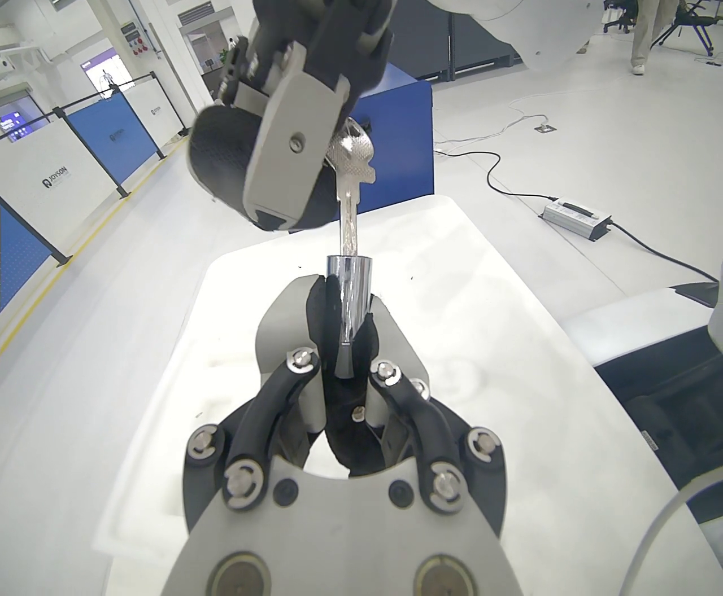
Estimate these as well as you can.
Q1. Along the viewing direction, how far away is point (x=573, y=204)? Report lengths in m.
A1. Roughly 1.3 m from the viewpoint.

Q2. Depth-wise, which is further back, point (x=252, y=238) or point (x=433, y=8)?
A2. The more distant is point (x=433, y=8).

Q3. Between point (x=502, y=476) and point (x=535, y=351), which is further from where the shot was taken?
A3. The farther one is point (x=535, y=351).

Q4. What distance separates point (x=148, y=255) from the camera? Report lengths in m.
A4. The camera is 2.2 m from point (x=148, y=255).

